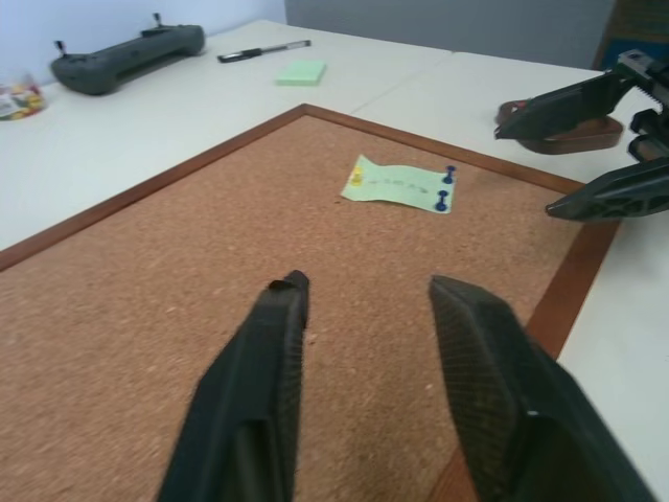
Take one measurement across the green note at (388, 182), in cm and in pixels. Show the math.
Actual size ≈ 8.3 cm
Opposite edges: (349, 176), (453, 194)
Size in pixels = √((453 − 349)² + (194 − 176)²) = 106 px
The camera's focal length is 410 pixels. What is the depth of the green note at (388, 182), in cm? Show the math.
Depth = focal length × actual size / size in pixels = 410 × 8.3 / 106 = 32.1 cm
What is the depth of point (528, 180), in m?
0.317
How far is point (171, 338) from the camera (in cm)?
21.8
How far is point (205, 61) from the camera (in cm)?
63.8
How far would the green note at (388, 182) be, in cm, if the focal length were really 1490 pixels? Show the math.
Depth = focal length × actual size / size in pixels = 1490 × 8.3 / 106 = 116.7 cm
